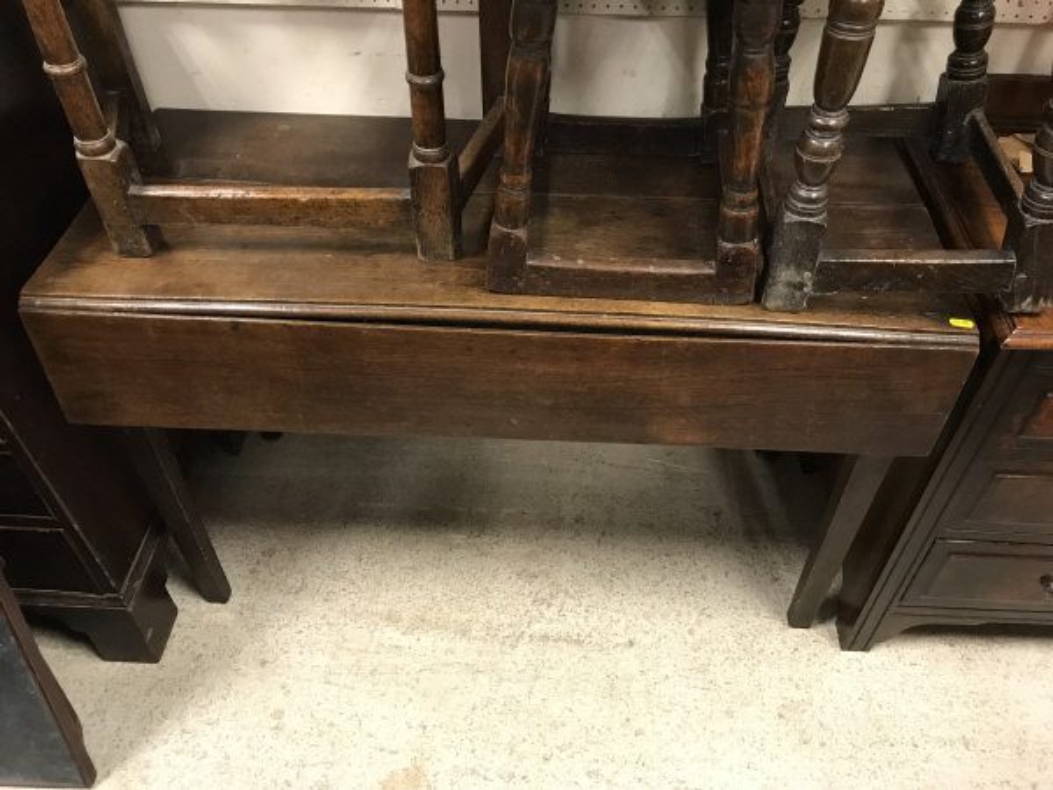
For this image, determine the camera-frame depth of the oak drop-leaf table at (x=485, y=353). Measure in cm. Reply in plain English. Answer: From where the picture was taken, the oak drop-leaf table at (x=485, y=353) is about 158.8 cm away.
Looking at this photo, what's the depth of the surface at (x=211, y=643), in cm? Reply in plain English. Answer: The depth of the surface at (x=211, y=643) is 198.7 cm.
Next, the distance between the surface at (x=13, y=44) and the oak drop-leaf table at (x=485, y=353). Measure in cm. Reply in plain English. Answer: The surface at (x=13, y=44) and the oak drop-leaf table at (x=485, y=353) sit about 62.8 cm from each other.
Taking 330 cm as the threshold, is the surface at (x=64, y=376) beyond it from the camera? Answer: No
